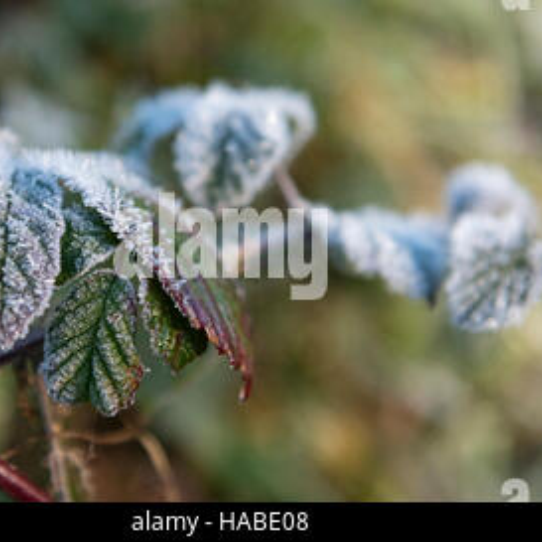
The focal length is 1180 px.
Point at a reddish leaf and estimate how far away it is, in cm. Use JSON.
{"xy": [217, 318], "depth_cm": 24.5}
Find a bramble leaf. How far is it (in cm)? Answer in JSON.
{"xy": [2, 251], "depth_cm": 23.7}
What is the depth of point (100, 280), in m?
0.24
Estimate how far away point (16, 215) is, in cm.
24.1
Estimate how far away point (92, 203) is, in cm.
24.1
